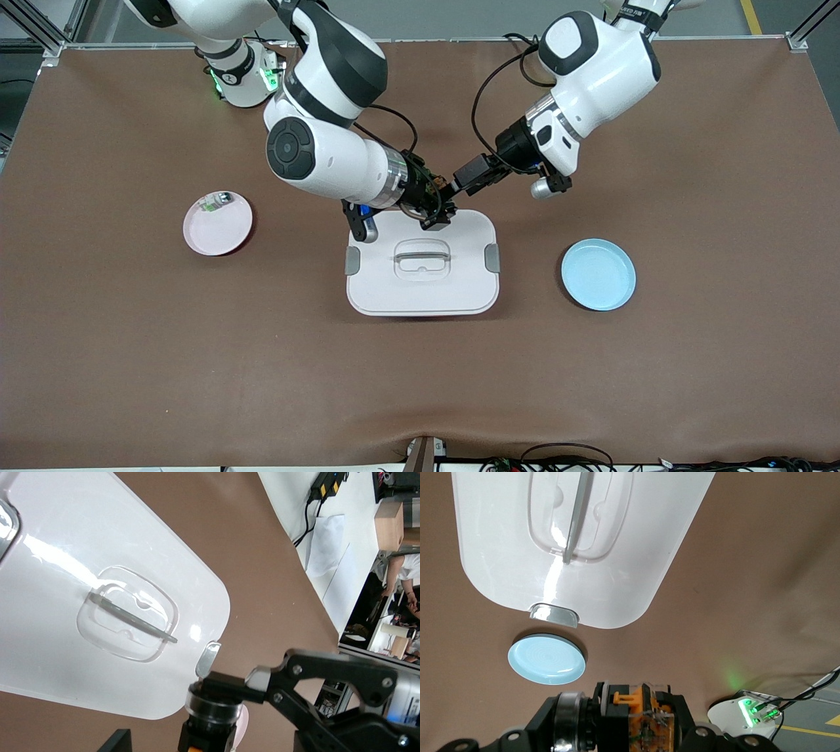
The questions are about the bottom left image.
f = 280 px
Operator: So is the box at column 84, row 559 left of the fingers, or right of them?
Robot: left
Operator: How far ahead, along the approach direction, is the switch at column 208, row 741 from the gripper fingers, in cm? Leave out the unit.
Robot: 2
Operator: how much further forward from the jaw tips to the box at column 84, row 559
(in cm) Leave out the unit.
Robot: 12
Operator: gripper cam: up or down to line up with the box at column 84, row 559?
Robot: up
